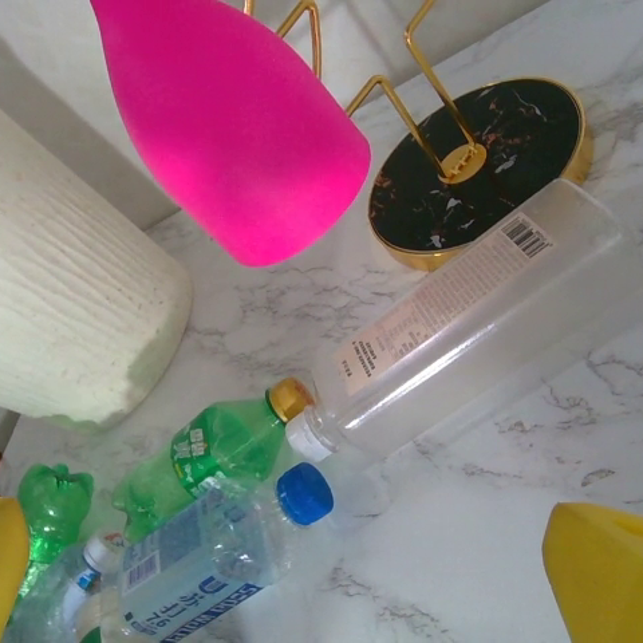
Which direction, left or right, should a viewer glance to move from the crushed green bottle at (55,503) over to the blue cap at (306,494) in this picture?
right
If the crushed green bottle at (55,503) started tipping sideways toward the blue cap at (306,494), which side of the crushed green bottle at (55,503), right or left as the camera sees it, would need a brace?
right
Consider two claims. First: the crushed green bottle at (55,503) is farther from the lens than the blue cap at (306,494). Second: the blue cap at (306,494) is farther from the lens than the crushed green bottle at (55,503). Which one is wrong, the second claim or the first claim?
the second claim
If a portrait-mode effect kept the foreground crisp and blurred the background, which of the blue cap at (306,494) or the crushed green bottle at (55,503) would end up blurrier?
the crushed green bottle
